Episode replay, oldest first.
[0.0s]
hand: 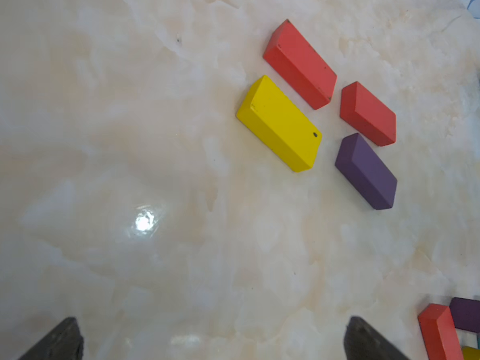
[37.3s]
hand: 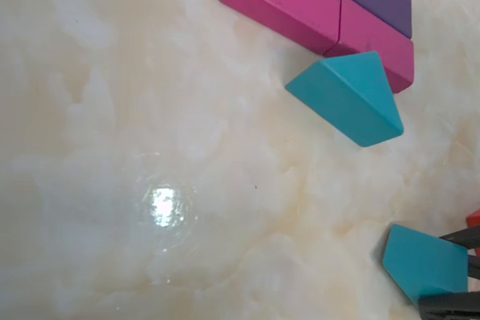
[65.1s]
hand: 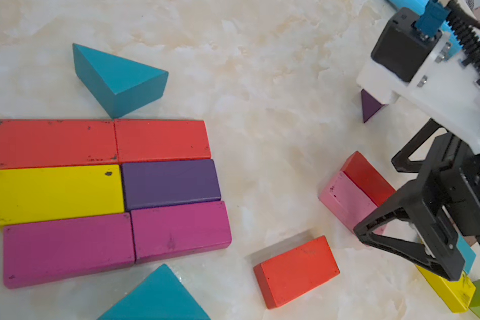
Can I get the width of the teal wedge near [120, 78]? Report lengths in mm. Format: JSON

{"estimate_mm": 35}

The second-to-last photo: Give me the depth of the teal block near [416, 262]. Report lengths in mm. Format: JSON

{"estimate_mm": 173}

